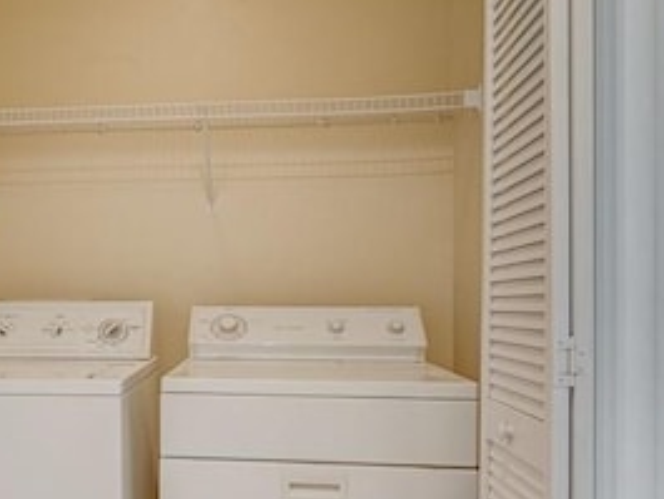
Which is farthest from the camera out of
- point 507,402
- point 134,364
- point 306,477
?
point 134,364

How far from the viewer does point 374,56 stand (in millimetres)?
2547

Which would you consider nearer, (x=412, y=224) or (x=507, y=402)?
(x=507, y=402)

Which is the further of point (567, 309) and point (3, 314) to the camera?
point (3, 314)

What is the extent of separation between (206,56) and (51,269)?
893mm

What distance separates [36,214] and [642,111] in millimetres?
1862

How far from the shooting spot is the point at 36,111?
7.28 feet

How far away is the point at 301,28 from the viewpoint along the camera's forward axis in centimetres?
254

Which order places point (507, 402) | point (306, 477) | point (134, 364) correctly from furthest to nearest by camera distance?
point (134, 364)
point (306, 477)
point (507, 402)

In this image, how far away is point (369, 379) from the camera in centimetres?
183

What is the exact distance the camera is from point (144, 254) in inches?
95.9

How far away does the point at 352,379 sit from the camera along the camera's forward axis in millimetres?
1825

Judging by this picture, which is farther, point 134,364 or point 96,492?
point 134,364

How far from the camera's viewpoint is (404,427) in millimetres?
1746

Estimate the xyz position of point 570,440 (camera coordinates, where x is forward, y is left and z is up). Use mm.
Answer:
(1185, -339, -285)

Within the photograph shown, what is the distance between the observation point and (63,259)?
7.91 ft

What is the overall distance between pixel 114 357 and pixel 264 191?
2.42ft

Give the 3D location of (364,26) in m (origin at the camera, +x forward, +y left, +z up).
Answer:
(2.55, -0.08, 0.73)

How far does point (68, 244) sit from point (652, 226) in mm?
1800

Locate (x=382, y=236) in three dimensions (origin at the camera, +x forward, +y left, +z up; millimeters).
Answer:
(2506, -143, 36)

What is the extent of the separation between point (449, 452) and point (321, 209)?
1.00m

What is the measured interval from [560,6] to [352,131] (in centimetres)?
132

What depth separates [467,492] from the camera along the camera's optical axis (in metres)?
1.74
